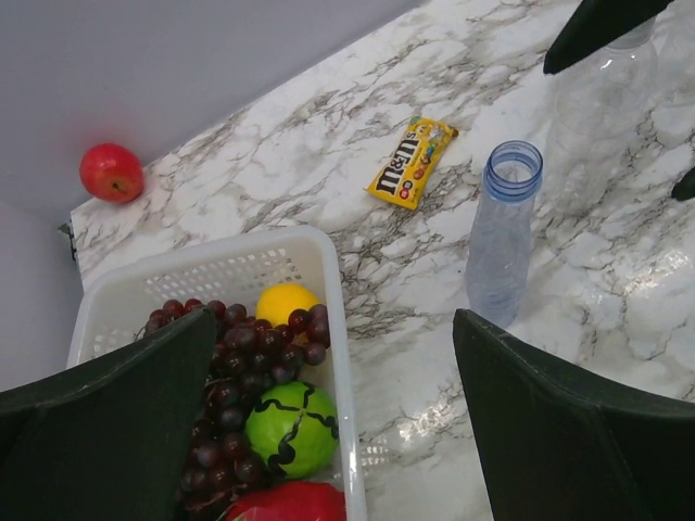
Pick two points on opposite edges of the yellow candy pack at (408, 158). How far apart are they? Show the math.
Physical span ≈ 4.9 cm
Endpoints: (395, 151), (431, 171)
Apparent span = sqrt((431 - 395)^2 + (171 - 151)^2) = 41 px
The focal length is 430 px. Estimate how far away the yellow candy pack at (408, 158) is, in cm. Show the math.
Depth = focal length * physical span / apparent span = 430 * 4.9 / 41 = 51.4 cm
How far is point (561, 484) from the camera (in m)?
0.073
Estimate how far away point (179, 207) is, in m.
0.584
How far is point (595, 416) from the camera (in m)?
0.063
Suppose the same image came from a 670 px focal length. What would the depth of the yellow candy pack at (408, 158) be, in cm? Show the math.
Depth = focal length * physical span / apparent span = 670 * 4.9 / 41 = 80.1 cm
